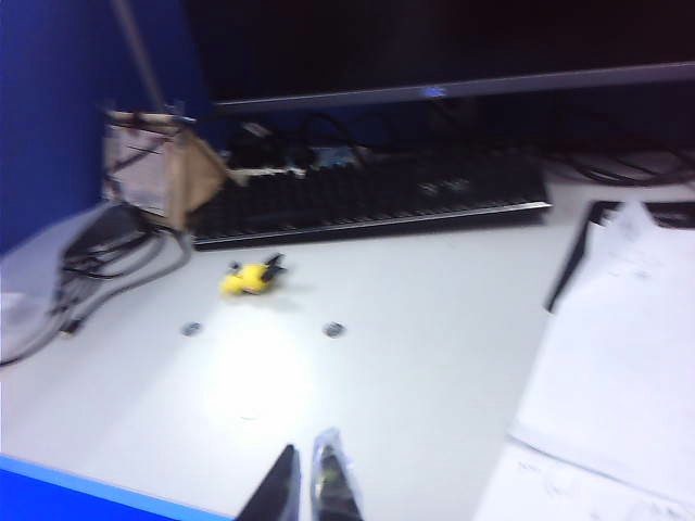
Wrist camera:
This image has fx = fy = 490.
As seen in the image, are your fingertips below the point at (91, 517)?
no
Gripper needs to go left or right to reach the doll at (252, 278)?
left
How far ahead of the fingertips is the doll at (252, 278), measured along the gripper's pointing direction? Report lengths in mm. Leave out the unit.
366
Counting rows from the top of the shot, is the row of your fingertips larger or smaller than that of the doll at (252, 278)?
larger
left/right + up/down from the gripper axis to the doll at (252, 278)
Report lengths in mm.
left 105 / down 206
